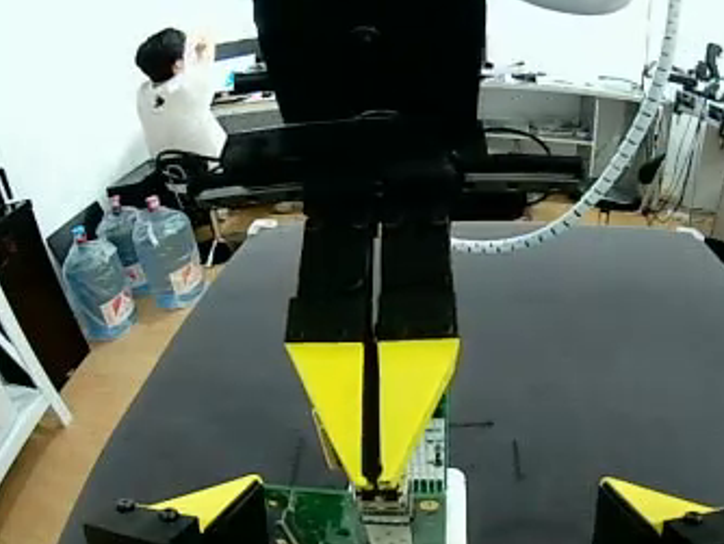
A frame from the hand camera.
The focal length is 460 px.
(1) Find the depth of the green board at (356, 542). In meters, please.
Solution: 0.147 meters
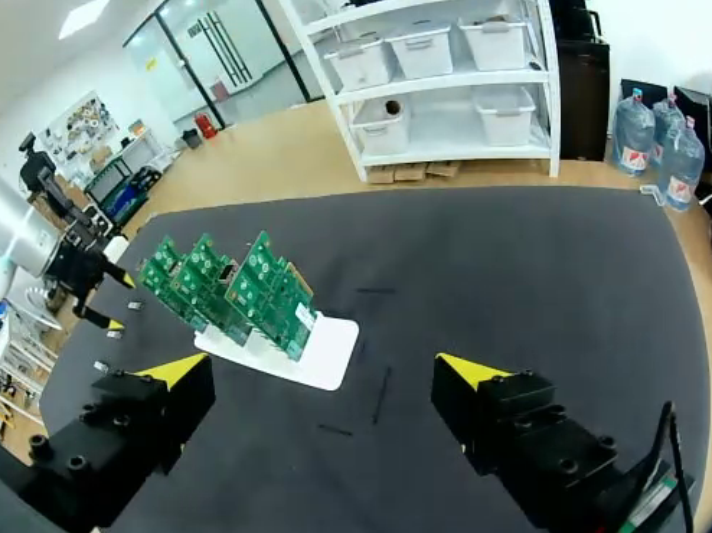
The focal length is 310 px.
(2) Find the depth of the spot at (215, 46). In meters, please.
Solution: 2.842 meters
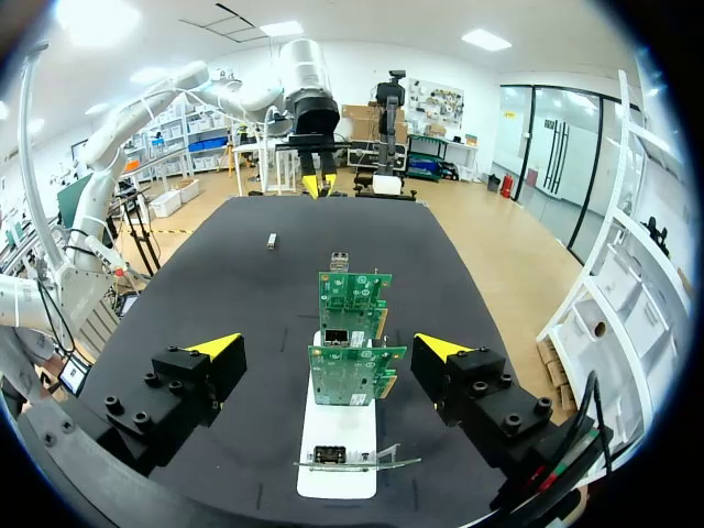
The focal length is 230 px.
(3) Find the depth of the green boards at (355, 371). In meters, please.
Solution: 0.159 meters
